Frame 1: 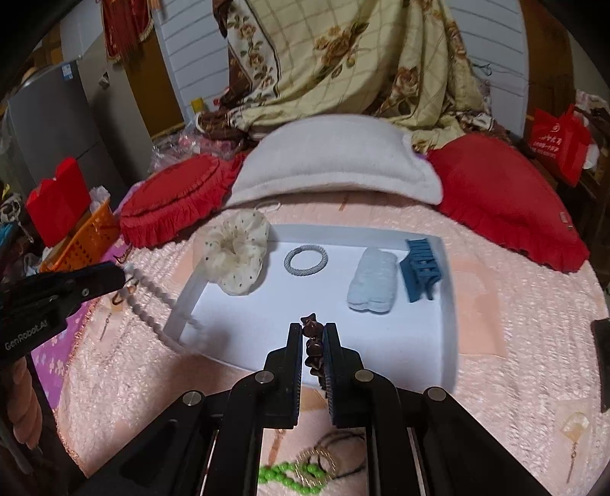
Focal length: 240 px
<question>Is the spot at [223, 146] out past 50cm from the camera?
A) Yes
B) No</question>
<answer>A</answer>
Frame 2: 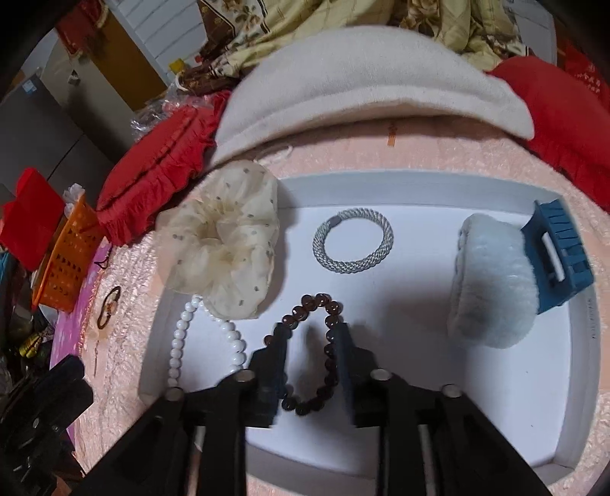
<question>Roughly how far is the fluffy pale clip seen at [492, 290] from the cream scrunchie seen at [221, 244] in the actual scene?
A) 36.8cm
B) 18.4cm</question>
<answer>B</answer>
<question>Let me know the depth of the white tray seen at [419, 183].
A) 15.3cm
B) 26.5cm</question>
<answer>A</answer>
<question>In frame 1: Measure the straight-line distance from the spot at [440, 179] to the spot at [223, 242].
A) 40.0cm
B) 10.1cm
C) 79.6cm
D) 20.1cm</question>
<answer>A</answer>
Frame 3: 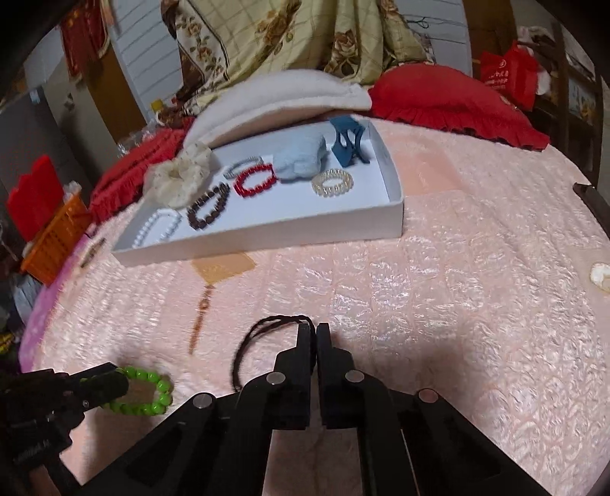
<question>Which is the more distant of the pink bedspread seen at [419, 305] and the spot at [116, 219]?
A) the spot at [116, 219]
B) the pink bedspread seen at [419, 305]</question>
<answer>A</answer>
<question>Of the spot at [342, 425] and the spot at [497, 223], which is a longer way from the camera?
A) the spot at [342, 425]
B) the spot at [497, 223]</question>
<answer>B</answer>
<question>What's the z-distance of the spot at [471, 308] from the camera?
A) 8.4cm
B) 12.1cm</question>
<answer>B</answer>
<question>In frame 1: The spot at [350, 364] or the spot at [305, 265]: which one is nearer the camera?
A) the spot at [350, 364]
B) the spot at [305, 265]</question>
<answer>A</answer>
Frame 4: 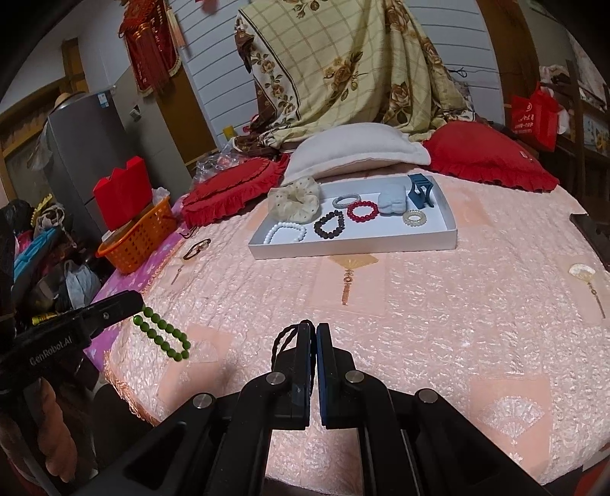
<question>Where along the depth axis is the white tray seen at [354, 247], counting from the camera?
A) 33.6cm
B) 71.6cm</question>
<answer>A</answer>
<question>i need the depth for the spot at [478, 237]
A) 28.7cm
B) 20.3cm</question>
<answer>A</answer>
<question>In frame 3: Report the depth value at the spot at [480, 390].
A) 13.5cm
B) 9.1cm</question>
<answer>B</answer>
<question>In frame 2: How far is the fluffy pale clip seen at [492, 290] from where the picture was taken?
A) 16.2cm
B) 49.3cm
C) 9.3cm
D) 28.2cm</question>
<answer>C</answer>
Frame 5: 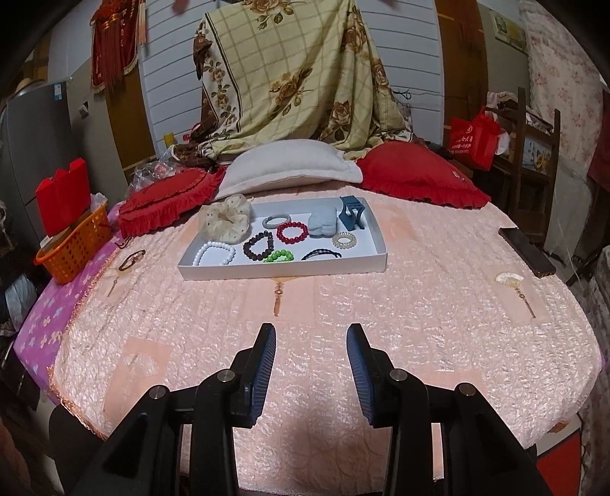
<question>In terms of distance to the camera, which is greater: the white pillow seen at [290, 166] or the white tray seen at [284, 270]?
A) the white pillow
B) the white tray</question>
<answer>A</answer>
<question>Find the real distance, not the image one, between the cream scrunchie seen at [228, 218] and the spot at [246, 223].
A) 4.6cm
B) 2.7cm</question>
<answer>A</answer>
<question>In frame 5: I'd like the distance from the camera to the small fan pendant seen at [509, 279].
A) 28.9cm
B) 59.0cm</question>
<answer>A</answer>
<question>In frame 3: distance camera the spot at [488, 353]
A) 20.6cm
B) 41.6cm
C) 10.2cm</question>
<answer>C</answer>
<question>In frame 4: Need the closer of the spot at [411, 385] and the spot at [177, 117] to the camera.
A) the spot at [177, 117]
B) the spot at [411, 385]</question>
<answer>B</answer>
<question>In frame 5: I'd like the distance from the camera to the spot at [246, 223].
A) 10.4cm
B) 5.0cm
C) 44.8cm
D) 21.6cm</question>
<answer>C</answer>
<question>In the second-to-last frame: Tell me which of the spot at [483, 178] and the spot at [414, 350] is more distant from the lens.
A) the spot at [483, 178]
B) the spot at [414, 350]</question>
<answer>A</answer>
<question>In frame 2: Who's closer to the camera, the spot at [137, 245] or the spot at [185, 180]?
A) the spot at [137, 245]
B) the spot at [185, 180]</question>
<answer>B</answer>
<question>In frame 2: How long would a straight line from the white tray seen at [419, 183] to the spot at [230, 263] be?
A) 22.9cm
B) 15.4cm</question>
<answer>B</answer>
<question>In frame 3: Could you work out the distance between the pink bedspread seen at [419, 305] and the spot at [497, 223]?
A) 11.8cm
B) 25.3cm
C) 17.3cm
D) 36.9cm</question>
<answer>A</answer>
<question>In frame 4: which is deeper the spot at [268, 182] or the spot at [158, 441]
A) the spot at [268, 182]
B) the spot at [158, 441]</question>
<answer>A</answer>
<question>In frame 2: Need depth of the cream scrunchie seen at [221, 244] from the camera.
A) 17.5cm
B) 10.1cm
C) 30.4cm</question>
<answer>A</answer>
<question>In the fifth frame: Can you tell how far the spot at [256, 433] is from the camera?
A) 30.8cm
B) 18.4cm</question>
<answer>B</answer>
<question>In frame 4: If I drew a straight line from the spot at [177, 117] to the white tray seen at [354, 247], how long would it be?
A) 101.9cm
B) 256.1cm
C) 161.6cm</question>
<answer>C</answer>
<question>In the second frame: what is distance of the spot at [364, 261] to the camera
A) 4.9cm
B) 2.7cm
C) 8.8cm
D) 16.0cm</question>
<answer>D</answer>
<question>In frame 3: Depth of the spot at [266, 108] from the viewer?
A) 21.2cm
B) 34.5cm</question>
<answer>B</answer>
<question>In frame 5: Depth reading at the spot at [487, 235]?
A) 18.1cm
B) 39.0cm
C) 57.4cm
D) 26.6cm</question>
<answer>B</answer>
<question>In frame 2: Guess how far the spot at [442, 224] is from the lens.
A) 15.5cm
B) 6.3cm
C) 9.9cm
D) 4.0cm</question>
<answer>A</answer>
